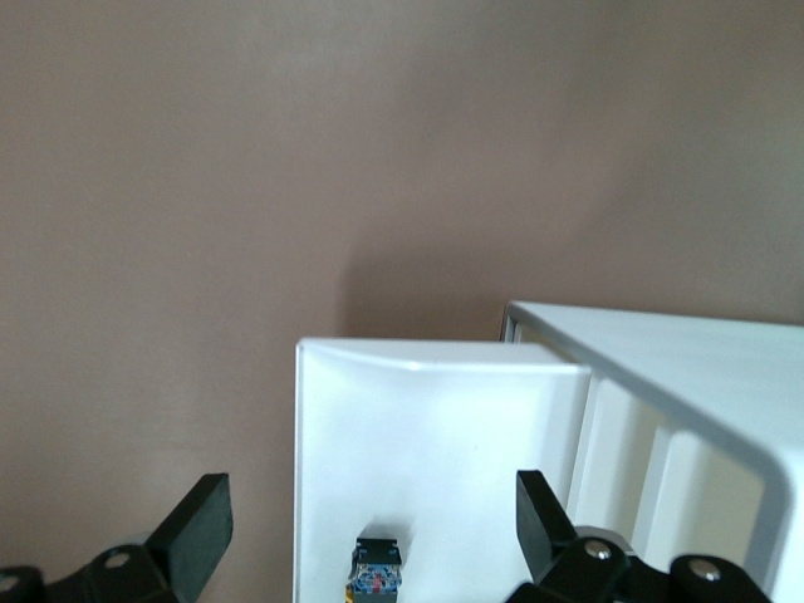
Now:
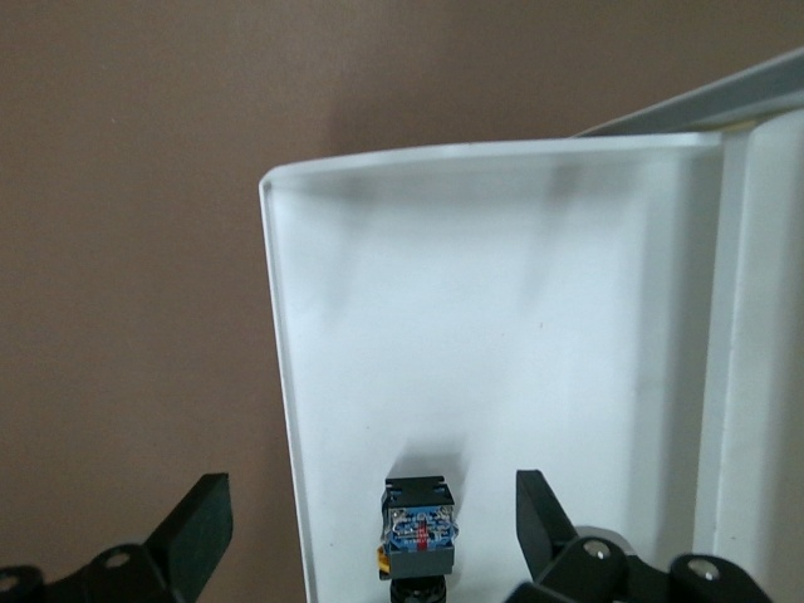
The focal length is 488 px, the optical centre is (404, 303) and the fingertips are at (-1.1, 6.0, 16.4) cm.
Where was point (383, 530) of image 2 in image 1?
[351, 573]
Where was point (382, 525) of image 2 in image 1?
[351, 570]
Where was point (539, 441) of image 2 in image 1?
[468, 522]
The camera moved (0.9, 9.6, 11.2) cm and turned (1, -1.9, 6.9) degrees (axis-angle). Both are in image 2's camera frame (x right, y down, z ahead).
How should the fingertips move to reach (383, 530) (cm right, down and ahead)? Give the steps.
Match in image 1: (351, 573)
Lens distortion: small
Corrected for the turn = (351, 573) rotated by (-1, 1.9, -6.9) degrees = (400, 587)
Shift in y = 587 - 530 = 57 px
Pixels from centre = 587 - 303 = 284 px
Depth = (focal length * move down - pixels from centre * move ahead) / shift = (488 * 9.6 - 284 * 11.2) / 57 = (4684.8 - 3180.8) / 57 = 1504 / 57 = 26.4 cm
Right of the camera = (x - centre x) * depth / focal length = (383 - 404) * 26.4 / 488 = -1.1 cm
Down from the camera = (y - centre y) * depth / focal length = (530 - 303) * 26.4 / 488 = 12.3 cm
From the fingertips = (right, down, depth) - fingertips = (-1.1, 12.3, 26.4) - (-1.1, 6.0, 16.4) = (0.0, 6.3, 10.0) cm
Between the fingers? no
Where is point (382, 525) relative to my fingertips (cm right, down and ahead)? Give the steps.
Match in image 1: (351, 570)
Lens distortion: small
Corrected for the turn = (351, 570) rotated by (-1, 1.9, -6.9) degrees = (400, 584)
Shift in y = 584 - 525 = 59 px
Pixels from centre = 584 - 303 = 281 px
Depth = (focal length * move down - pixels from centre * move ahead) / shift = (488 * 9.6 - 281 * 11.2) / 59 = (4684.8 - 3147.2) / 59 = 1537.6 / 59 = 26.1 cm
Right of the camera = (x - centre x) * depth / focal length = (382 - 404) * 26.1 / 488 = -1.2 cm
Down from the camera = (y - centre y) * depth / focal length = (525 - 303) * 26.1 / 488 = 11.9 cm
From the fingertips = (right, down, depth) - fingertips = (-1.2, 11.9, 26.1) - (-1.1, 6.0, 16.4) = (-0.1, 5.9, 9.7) cm
Between the fingers? no
